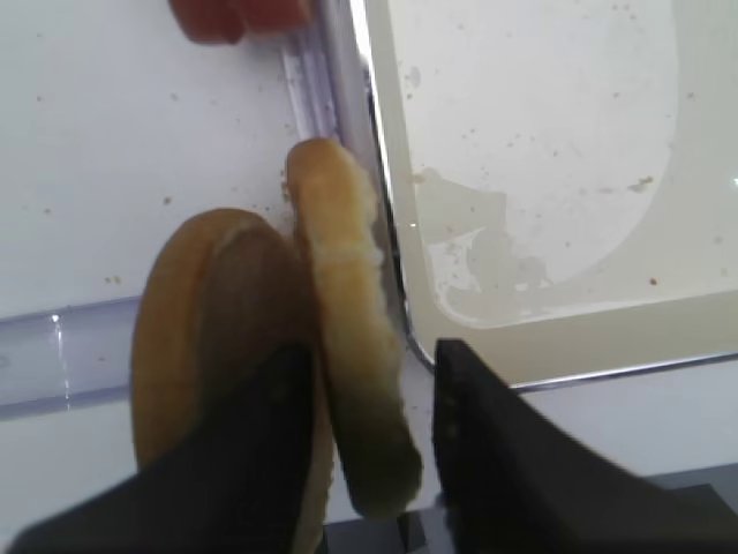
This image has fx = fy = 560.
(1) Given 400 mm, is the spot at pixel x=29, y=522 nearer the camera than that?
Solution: yes
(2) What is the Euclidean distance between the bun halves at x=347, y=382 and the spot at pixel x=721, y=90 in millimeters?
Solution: 149
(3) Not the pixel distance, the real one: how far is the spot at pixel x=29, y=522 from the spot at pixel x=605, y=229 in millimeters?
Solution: 229
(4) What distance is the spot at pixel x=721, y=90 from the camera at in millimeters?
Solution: 170
